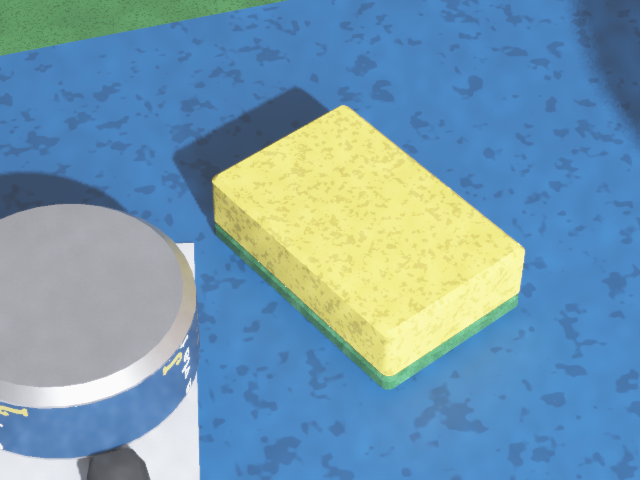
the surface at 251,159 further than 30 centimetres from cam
yes
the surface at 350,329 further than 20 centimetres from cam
yes
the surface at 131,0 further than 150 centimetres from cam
yes
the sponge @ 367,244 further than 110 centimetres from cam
no
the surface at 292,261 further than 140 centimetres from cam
no
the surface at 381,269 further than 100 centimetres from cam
no
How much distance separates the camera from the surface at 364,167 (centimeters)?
60 centimetres
